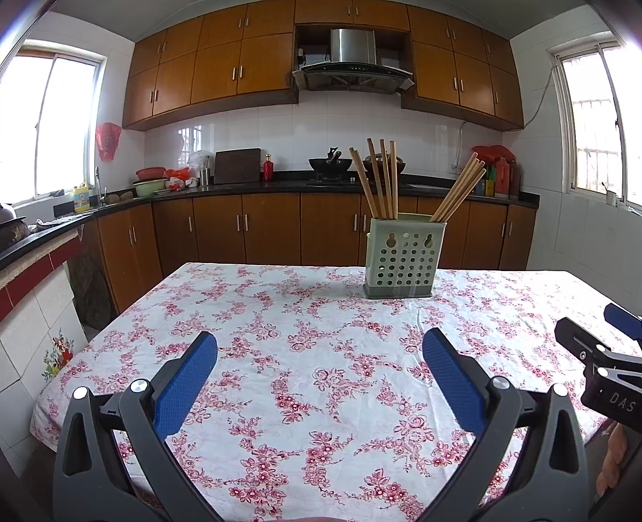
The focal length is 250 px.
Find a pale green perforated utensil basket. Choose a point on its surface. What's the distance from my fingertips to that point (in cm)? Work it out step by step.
Where the fingertips would meet: at (320, 325), depth ≈ 13.1 cm
Pale green perforated utensil basket: at (404, 247), depth ≈ 39.5 cm
Forward = object depth - fingertip depth = 39.5 - 13.1 = 26.4 cm
Right of the fingertips ≈ 14.0 cm
Down from the fingertips ≈ -5.7 cm
Total distance = √(forward² + right² + down²) = √(26.4² + 14.0² + (-5.7)²) = 30.4 cm
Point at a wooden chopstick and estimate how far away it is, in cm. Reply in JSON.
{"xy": [366, 187], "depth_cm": 34.8}
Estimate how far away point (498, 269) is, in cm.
162.3
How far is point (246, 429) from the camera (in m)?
0.182
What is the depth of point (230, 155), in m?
1.892
